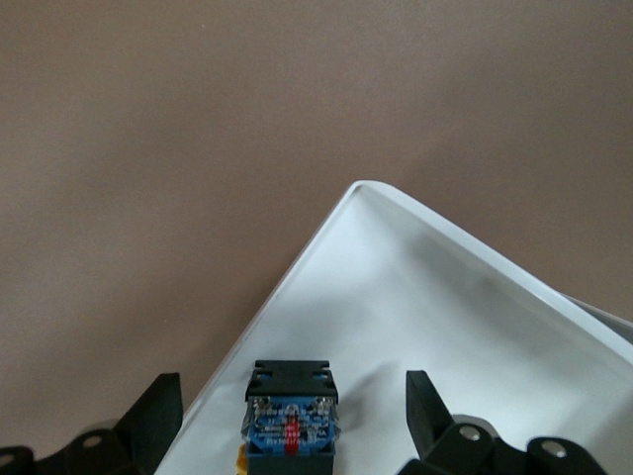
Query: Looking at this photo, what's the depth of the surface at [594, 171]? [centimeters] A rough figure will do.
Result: 31 centimeters
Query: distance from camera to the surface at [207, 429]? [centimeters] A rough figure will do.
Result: 18 centimeters
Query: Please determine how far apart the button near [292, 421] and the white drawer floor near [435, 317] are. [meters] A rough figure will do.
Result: 0.08 meters
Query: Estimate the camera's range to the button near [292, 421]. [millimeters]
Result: 141 millimeters
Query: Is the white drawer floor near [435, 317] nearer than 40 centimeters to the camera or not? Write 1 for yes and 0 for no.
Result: 1
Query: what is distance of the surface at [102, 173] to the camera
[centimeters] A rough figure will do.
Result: 29 centimeters
